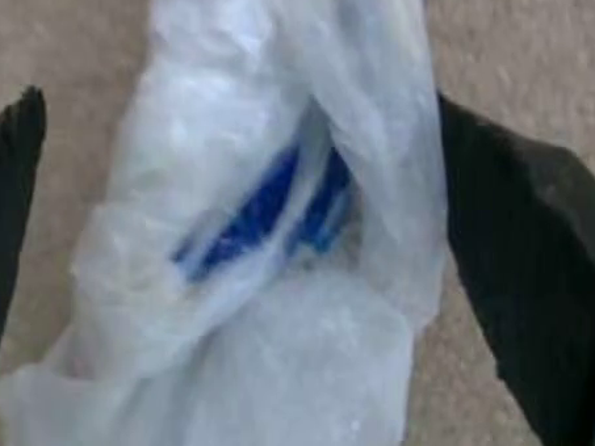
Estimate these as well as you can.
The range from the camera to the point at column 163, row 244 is 11.5cm.
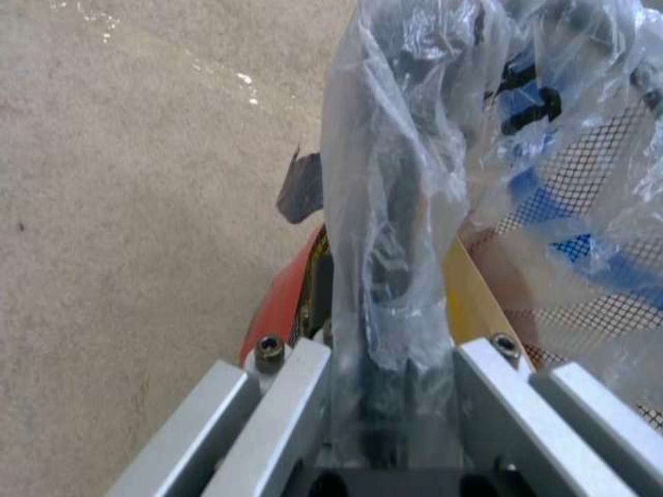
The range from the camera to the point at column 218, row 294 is 39.8cm.
